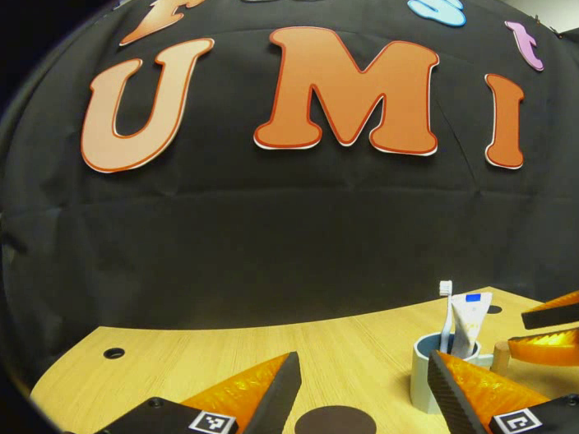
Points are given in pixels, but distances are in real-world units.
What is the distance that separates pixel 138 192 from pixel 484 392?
21.31 inches

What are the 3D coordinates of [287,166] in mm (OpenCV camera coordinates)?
(-7, -102, 465)

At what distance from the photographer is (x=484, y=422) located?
0.043 meters

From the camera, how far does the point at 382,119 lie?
463mm

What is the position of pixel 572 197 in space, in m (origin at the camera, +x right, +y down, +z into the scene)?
(0.806, -0.104, 0.434)

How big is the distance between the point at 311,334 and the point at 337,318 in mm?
87

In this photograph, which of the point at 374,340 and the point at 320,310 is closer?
the point at 374,340

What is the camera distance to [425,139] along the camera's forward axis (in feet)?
1.564

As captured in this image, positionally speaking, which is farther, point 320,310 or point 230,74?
point 320,310

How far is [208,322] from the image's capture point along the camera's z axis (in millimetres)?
495

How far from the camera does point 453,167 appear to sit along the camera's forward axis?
0.496m

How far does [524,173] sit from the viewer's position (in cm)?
49.4

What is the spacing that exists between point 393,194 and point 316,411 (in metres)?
0.455

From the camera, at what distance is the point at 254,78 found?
0.428 meters

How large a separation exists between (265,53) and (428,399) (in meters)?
0.680

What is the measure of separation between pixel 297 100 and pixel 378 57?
21.0 centimetres

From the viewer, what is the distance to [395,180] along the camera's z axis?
0.491 metres

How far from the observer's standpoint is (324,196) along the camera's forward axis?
48.3 centimetres

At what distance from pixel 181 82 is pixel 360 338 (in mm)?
659

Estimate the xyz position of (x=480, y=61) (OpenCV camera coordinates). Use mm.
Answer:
(449, -505, 444)
